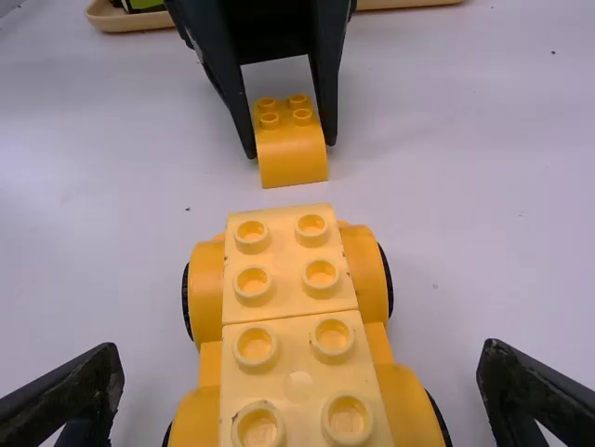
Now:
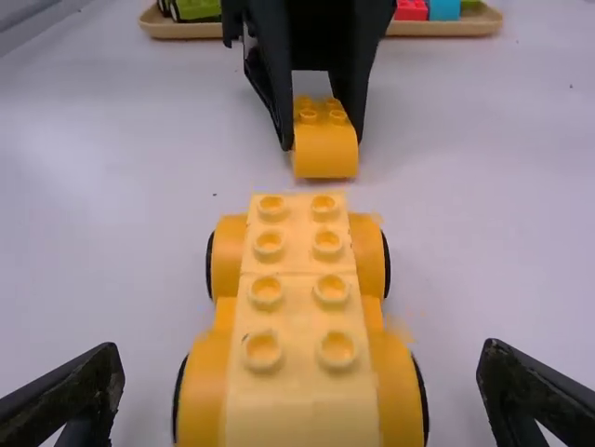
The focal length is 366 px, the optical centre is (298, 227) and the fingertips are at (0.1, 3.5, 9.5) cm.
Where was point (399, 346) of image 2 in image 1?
[414, 383]
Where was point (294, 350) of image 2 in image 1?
[296, 425]
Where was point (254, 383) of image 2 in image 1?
out of view
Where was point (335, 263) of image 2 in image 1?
[332, 298]
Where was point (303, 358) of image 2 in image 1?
[309, 434]
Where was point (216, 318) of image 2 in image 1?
[200, 373]
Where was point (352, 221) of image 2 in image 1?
[344, 237]
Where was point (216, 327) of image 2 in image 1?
[201, 384]
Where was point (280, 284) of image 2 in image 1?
[270, 335]
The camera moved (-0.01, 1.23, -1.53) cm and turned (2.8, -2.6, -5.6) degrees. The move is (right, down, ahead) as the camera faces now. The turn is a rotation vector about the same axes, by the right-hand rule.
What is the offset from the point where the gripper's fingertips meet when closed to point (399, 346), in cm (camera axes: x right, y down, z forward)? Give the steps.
In image 1: (414, 383)
Lens distortion: small
Corrected for the turn = (414, 383) rotated by (-2.8, 2.6, 5.6) degrees = (418, 419)
Shift in y = 419 - 346 = 73 px
Pixels from centre = 419 - 227 = 192 px
Depth = (focal length * move down - pixels from centre * move ahead) / shift = (366 * 1.23 - 192 * (-1.53)) / 73 = (450.18 - (-293.76)) / 73 = 743.94 / 73 = 10.2 cm
Right of the camera = (x - centre x) * depth / focal length = (399 - 298) * 10.2 / 366 = 2.8 cm
Down from the camera = (y - centre y) * depth / focal length = (346 - 227) * 10.2 / 366 = 3.3 cm
Offset = (right, down, depth) - fingertips = (2.8, 3.3, 10.2) - (0.1, 3.5, 9.5) = (2.7, -0.2, 0.7) cm
If I closed now, would that point be between the fingertips? maybe
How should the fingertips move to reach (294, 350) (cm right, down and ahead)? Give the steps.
In image 1: (296, 425)
Lens distortion: small
Corrected for the turn = (296, 425) rotated by (-2.8, 2.6, 5.6) degrees = (292, 448)
Shift in y = 448 - 350 = 98 px
Pixels from centre = 448 - 227 = 221 px
Depth = (focal length * move down - pixels from centre * move ahead) / shift = (366 * 1.23 - 221 * (-1.53)) / 98 = (450.18 - (-338.13)) / 98 = 788.31 / 98 = 8.0 cm
Right of the camera = (x - centre x) * depth / focal length = (294 - 298) * 8.0 / 366 = -0.1 cm
Down from the camera = (y - centre y) * depth / focal length = (350 - 227) * 8.0 / 366 = 2.7 cm
Offset = (right, down, depth) - fingertips = (-0.1, 2.7, 8.0) - (0.1, 3.5, 9.5) = (-0.2, -0.8, -1.5) cm
If I closed now, would that point be between the fingertips? maybe
